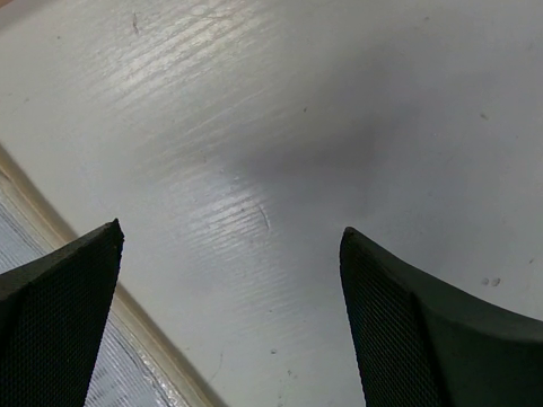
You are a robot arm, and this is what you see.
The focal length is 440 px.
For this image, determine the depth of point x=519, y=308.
0.232 metres.
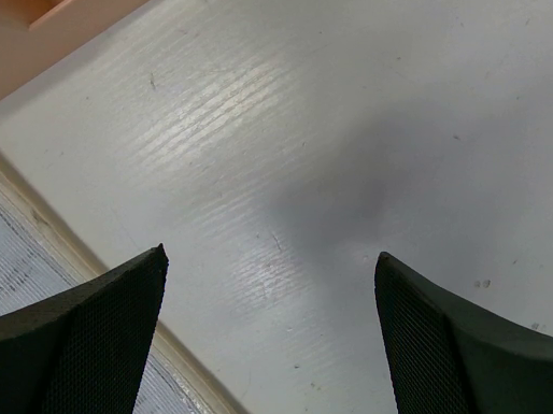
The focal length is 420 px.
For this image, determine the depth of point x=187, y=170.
0.235 metres.
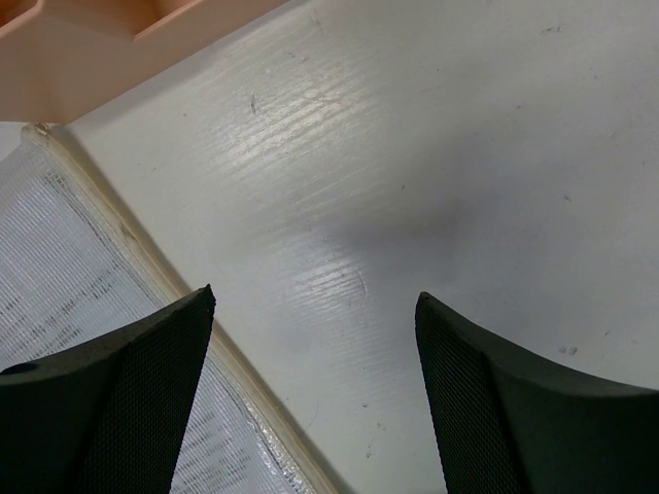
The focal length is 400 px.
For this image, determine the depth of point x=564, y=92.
0.185 metres.
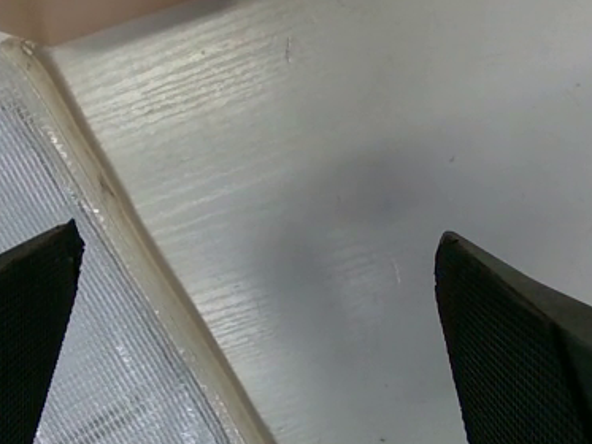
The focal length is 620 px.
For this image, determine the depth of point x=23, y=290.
0.118 metres.
